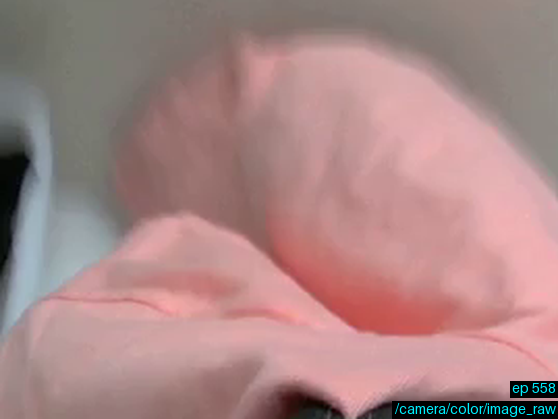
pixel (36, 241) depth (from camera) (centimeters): 58.1
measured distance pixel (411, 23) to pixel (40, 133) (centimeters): 29.2
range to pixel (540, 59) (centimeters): 67.1
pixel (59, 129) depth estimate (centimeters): 69.9
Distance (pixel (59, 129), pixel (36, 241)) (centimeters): 14.6
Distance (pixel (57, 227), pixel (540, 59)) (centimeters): 42.7
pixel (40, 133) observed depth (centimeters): 64.5
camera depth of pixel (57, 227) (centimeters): 71.5
